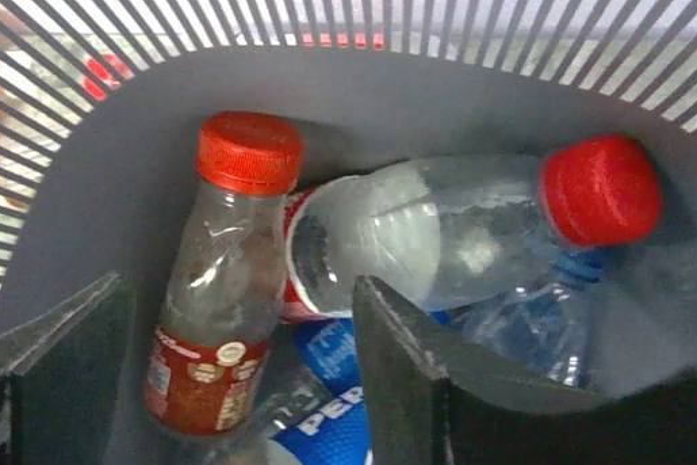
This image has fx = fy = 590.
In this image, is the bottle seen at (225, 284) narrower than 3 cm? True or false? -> False.
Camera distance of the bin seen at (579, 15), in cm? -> 13.7 cm.
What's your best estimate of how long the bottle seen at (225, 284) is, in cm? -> 13.6 cm.
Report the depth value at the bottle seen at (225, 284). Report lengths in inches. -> 9.2 in.
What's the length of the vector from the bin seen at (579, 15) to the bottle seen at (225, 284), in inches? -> 5.9 in.
